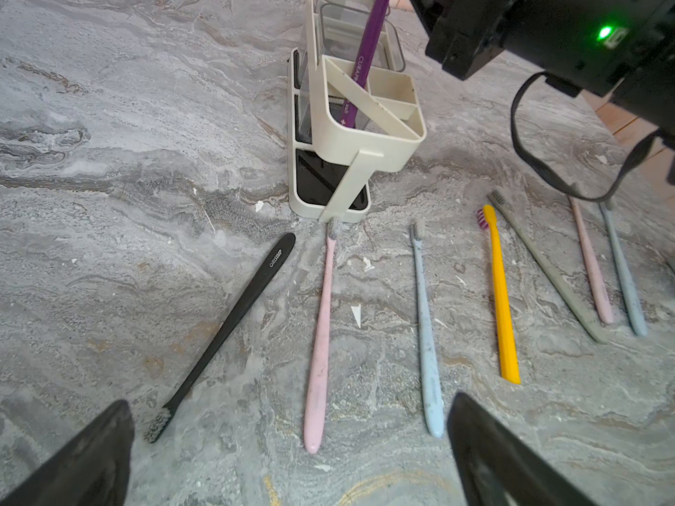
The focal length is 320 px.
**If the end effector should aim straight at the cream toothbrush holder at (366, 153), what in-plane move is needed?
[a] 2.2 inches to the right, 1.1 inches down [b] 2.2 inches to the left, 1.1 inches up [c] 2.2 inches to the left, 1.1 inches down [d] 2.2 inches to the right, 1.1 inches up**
d

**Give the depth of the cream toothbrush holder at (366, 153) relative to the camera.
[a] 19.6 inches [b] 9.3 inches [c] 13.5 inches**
b

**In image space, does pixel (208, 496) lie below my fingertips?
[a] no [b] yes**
b

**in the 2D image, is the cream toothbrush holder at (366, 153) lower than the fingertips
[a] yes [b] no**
b

